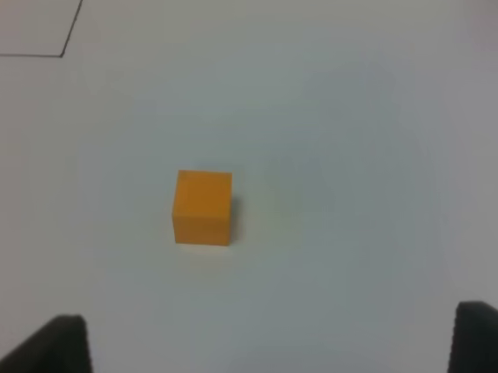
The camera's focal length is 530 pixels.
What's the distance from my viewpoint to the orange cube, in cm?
~37.8 cm.

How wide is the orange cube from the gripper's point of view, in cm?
~4.1 cm.

